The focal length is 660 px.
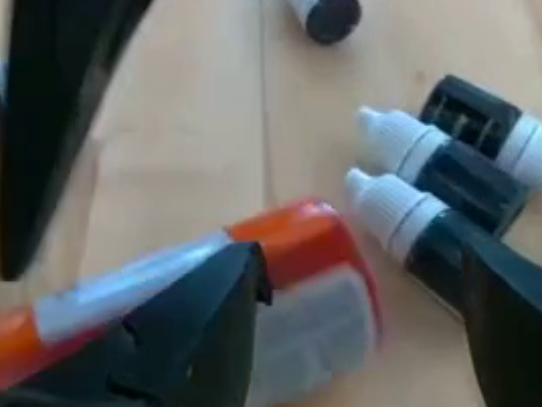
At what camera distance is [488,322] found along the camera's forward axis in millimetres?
92

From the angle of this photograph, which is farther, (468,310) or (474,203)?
(474,203)

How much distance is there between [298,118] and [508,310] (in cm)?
11.4

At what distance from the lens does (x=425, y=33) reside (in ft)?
0.71

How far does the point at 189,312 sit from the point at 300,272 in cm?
4.3

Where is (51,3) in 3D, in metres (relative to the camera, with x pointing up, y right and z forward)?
(0.028, -0.030, 0.090)

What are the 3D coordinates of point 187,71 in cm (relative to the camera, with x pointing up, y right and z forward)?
(4.0, -2.5, 19.9)

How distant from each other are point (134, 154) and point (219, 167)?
0.91 inches

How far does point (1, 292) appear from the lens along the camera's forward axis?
5.96 inches

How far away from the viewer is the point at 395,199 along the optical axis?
6.03 inches

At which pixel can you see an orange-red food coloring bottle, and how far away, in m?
(304, 280), 0.119 m

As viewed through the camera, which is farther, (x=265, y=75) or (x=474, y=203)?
(x=265, y=75)

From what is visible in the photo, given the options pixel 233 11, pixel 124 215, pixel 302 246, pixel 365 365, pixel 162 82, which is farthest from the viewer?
pixel 233 11

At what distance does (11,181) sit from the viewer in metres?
0.10

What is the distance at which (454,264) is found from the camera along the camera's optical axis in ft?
0.47

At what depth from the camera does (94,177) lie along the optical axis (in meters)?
0.17

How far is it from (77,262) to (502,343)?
0.338 feet

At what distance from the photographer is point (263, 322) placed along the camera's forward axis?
11.8 centimetres
